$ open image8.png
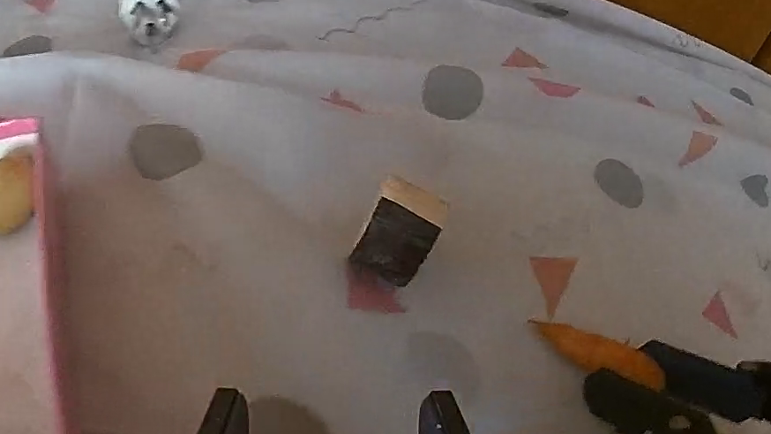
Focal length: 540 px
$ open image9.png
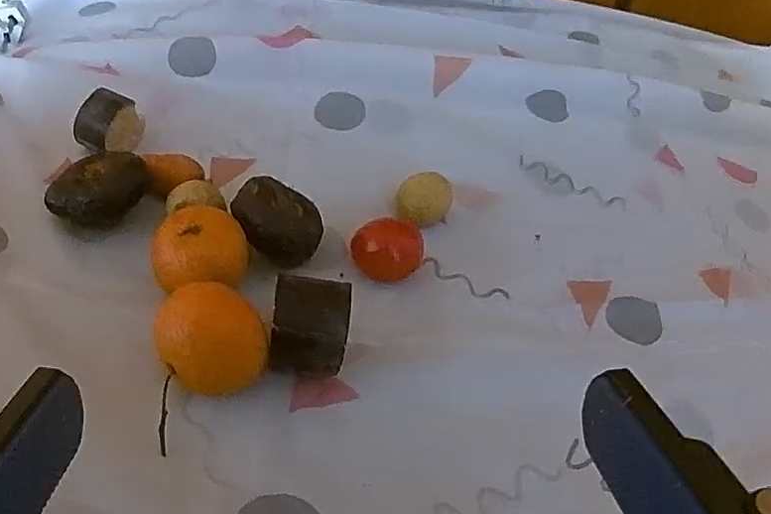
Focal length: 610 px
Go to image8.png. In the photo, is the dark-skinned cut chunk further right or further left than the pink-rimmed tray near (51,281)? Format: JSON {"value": "right"}
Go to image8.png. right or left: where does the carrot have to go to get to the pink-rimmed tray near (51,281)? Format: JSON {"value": "left"}
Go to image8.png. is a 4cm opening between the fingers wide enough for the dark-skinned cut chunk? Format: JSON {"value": true}
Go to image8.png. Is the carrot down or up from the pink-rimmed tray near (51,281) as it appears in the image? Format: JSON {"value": "down"}
